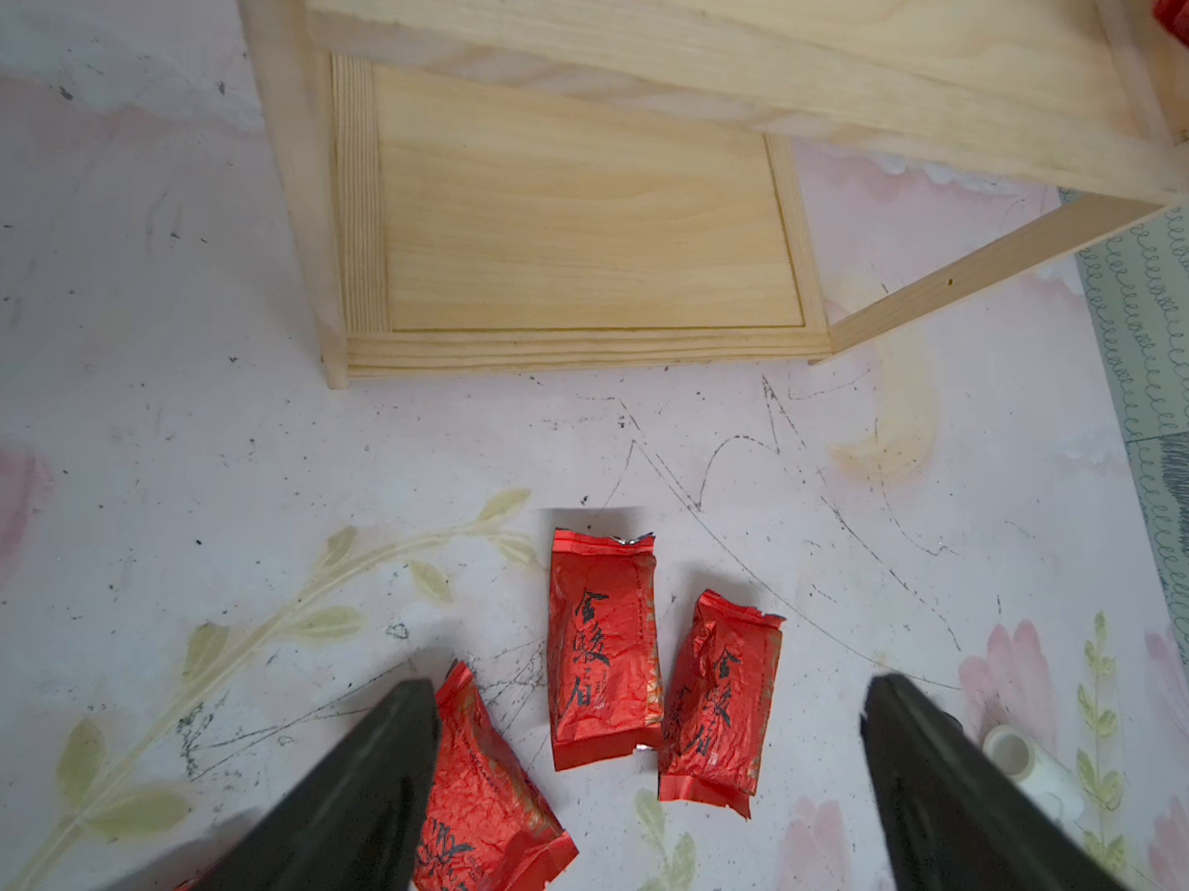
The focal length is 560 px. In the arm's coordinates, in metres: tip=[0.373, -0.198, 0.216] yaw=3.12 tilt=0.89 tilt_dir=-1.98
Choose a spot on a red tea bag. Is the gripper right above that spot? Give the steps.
Red tea bag: pixel (493, 838)
Going straight down, the gripper lands at: (474, 641)
Offset right in the image ≈ 0.010 m
Offset up in the image ≈ -0.069 m
Image right, in the arm's axes = (cos(yaw), sin(yaw)) = (cos(3.12), sin(3.12)) = (-1.000, 0.022)
Image up, in the arm's axes = (-sin(yaw), cos(yaw)) = (-0.022, -1.000)
Move = offset right * image right + offset up * image up = 0.010 * (-1.000, 0.022) + (-0.069) * (-0.022, -1.000) = (-0.008, 0.069) m
Target = tip + move = (0.373, -0.198) + (-0.008, 0.069) = (0.365, -0.129) m
Length of the move = sqrt((-0.008)^2 + 0.069^2) = 0.069 m
Lined up (within 0.02 m)? 0.069 >= 0.02, so no
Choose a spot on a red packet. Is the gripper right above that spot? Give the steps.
Red packet: pixel (724, 673)
Going straight down, the gripper lands at: (474, 641)
Offset right in the image ≈ 0.123 m
Offset up in the image ≈ -0.016 m
Image right, in the arm's axes = (cos(yaw), sin(yaw)) = (cos(3.12), sin(3.12)) = (-1.000, 0.022)
Image up, in the arm's axes = (-sin(yaw), cos(yaw)) = (-0.022, -1.000)
Move = offset right * image right + offset up * image up = 0.123 * (-1.000, 0.022) + (-0.016) * (-0.022, -1.000) = (-0.123, 0.019) m
Target = tip + move = (0.373, -0.198) + (-0.123, 0.019) = (0.250, -0.179) m
Length of the move = sqrt((-0.123)^2 + 0.019^2) = 0.124 m
Lined up (within 0.02 m)? 0.124 >= 0.02, so no
